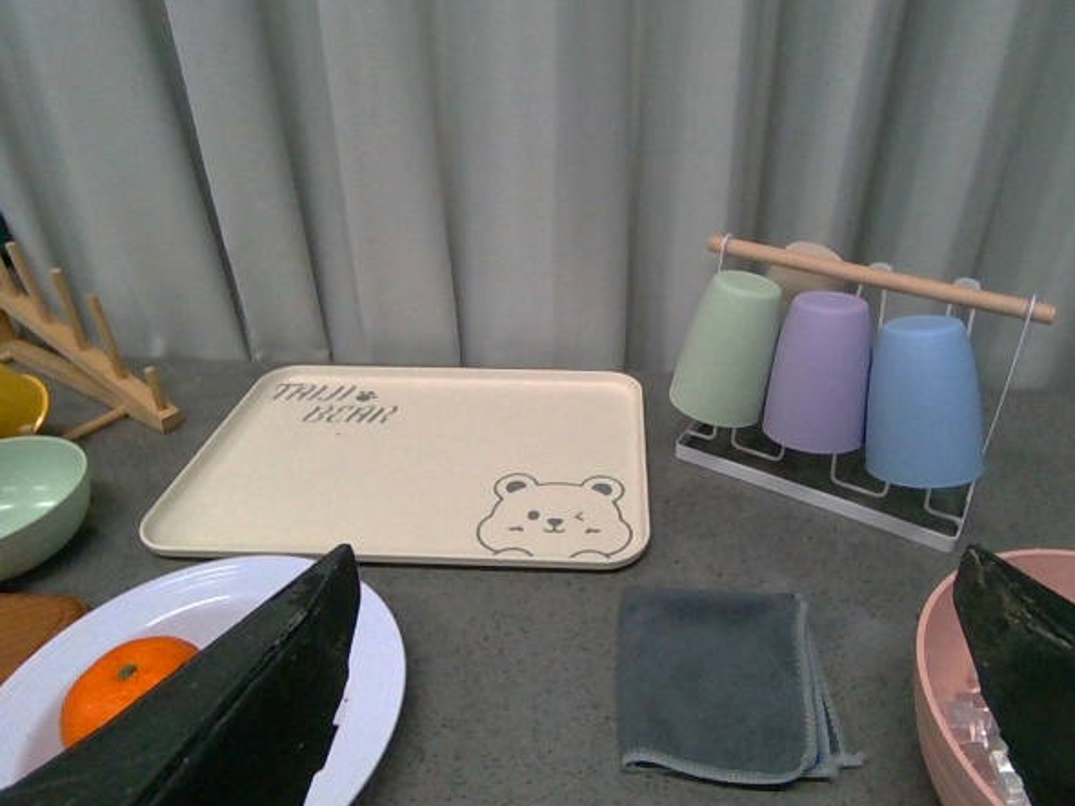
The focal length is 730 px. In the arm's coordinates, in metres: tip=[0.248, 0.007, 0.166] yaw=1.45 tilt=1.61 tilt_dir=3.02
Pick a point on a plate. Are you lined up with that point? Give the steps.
Plate: pixel (375, 674)
Going straight down, the gripper lands: below the image
Offset right in the image ≈ -0.130 m
Offset up in the image ≈ 0.207 m
Image right, in the arm's axes = (cos(yaw), sin(yaw)) = (cos(1.45), sin(1.45)) = (0.121, 0.993)
Image up, in the arm's axes = (-sin(yaw), cos(yaw)) = (-0.993, 0.121)
Move = offset right · image right + offset up · image up = -0.130 · (0.121, 0.993) + 0.207 · (-0.993, 0.121) = (-0.221, -0.104) m
New position = tip + move = (0.248, 0.007) + (-0.221, -0.104) = (0.027, -0.097) m
Length of the move = √((-0.221)² + (-0.104)²) = 0.244 m
Lined up (within 0.02 m)? 0.244 ≥ 0.02, so no
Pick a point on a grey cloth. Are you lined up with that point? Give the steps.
Grey cloth: pixel (717, 677)
Going straight down, the gripper lands: below the image
Offset right in the image ≈ 0.066 m
Offset up in the image ≈ 0.224 m
Image right, in the arm's axes = (cos(yaw), sin(yaw)) = (cos(1.45), sin(1.45)) = (0.121, 0.993)
Image up, in the arm's axes = (-sin(yaw), cos(yaw)) = (-0.993, 0.121)
Move = offset right · image right + offset up · image up = 0.066 · (0.121, 0.993) + 0.224 · (-0.993, 0.121) = (-0.214, 0.093) m
New position = tip + move = (0.248, 0.007) + (-0.214, 0.093) = (0.034, 0.100) m
Length of the move = √((-0.214)² + 0.093²) = 0.233 m
Lined up (within 0.02 m)? 0.233 ≥ 0.02, so no
